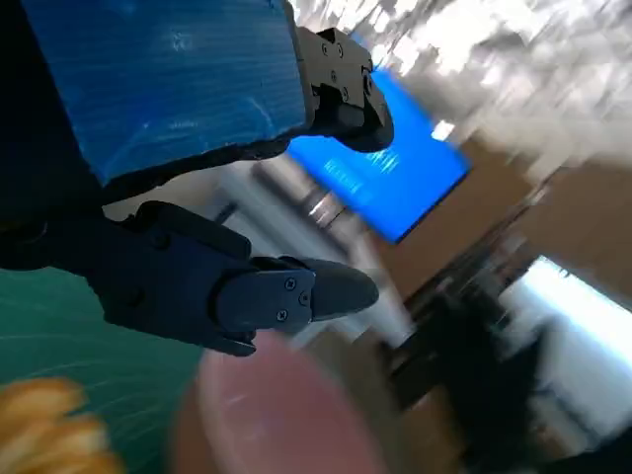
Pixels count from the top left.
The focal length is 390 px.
**Question:** Along the viewing direction, how far away is the blurred pink bowl seen at (276, 416)?
**Answer:** 389 millimeters

**Question:** Does the surface at (416, 137) lie farther from the camera than the loaf seen at (43, 430)? (yes/no)
**Answer:** Yes

**Question:** From the camera's point of view, is the surface at (380, 208) more than 800 millimeters away? (yes/no)
**Answer:** Yes

**Question:** In terms of depth, which comes first from the camera: the surface at (68, 281) or the surface at (352, 198)?
**Answer:** The surface at (68, 281)

**Question:** How far does the surface at (336, 160) lie from the point of view of this shot?
**Answer:** 1163 millimeters

**Question:** What is the depth value of the surface at (367, 320)?
**Answer:** 1045 millimeters

